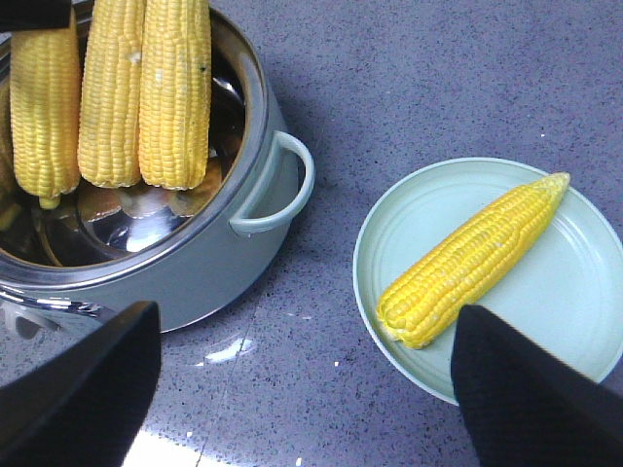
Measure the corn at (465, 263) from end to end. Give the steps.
Physical size ≈ 18.5 cm
Edges: (388, 333), (567, 173)
Size in pixels = √((567 − 388)² + (333 − 173)²) = 240 px
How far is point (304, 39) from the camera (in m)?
0.524
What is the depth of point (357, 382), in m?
0.366
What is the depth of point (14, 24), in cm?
32.3
